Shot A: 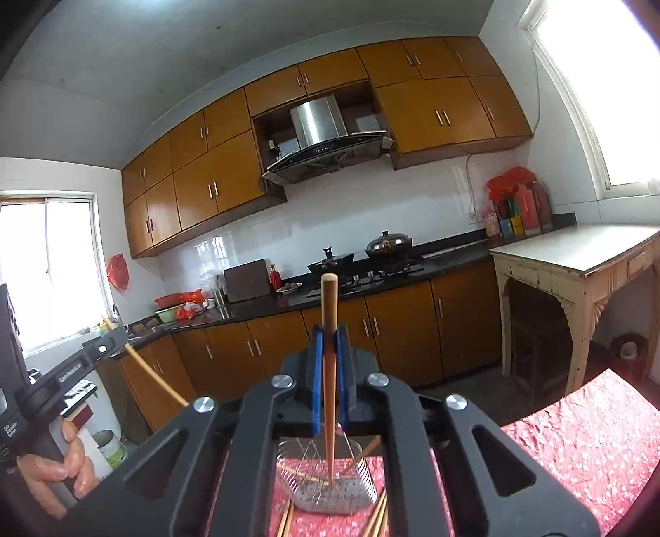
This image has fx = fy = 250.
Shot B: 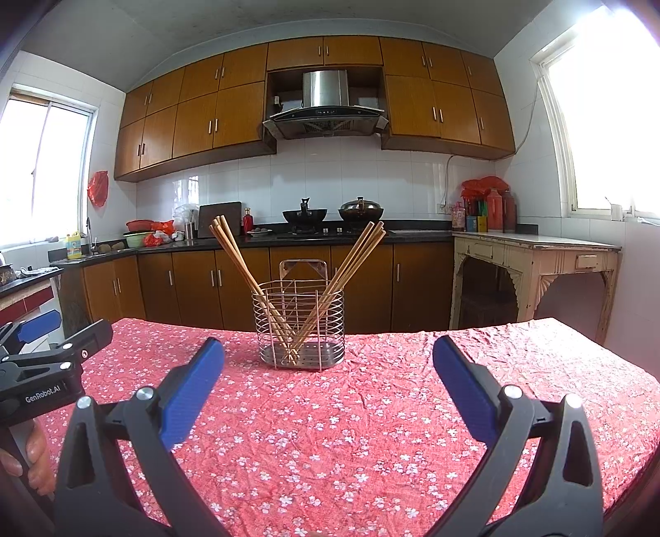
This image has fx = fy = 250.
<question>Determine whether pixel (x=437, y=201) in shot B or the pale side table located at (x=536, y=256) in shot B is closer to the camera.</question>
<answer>The pale side table located at (x=536, y=256) in shot B</answer>
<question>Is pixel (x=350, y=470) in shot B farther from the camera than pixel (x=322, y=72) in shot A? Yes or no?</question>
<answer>No</answer>
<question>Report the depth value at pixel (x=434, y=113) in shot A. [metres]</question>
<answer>1.3 m</answer>
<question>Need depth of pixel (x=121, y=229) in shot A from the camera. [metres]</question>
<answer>1.8 m</answer>
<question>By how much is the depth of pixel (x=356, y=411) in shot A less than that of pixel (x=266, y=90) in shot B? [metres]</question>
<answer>1.5 m</answer>
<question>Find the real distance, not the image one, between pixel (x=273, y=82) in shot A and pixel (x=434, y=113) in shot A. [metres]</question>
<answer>1.2 m</answer>
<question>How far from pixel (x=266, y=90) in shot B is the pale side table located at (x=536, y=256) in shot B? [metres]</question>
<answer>2.0 m</answer>
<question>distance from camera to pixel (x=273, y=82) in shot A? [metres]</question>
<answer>1.5 m</answer>
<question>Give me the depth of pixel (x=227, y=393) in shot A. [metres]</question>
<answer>1.7 m</answer>
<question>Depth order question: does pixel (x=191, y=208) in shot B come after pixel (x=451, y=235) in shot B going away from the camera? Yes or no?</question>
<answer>Yes</answer>
